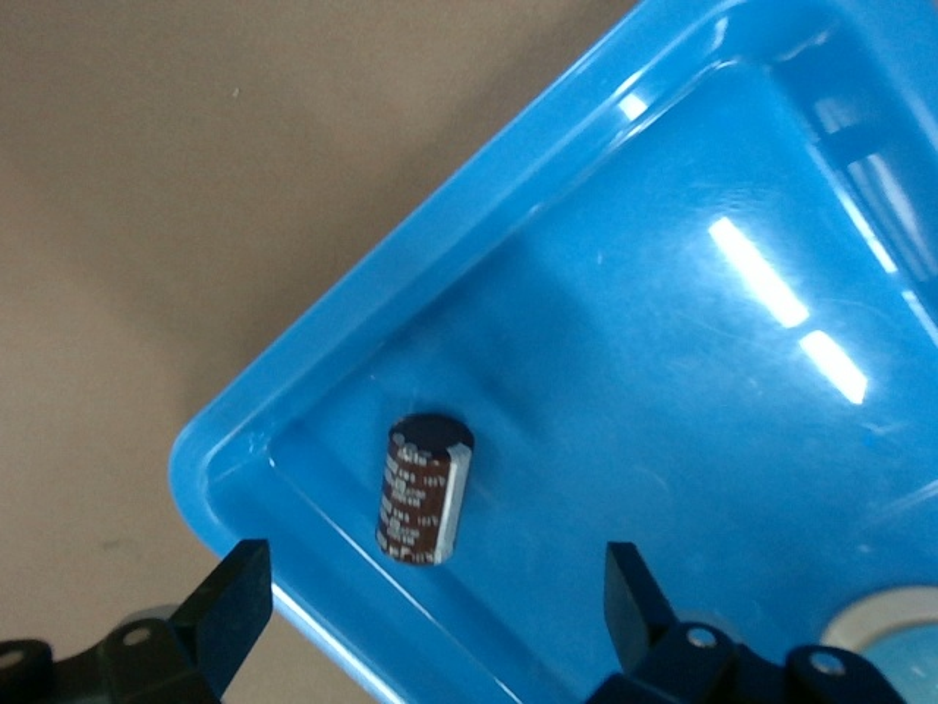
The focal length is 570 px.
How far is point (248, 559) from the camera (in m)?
0.138
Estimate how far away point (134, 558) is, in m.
0.261
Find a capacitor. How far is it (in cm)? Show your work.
Location: (424, 487)
Edges: (411, 563), (436, 413)
Size in the image = √((436 - 411)² + (563 - 413)²) = 152 px
Actual size ≈ 5.3 cm
Distance = focal length × actual size / size in the image = 570 × 5.3 / 152 = 19.9 cm
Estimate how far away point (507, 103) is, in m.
0.167
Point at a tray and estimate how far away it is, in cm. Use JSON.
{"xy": [441, 250], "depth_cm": 15.4}
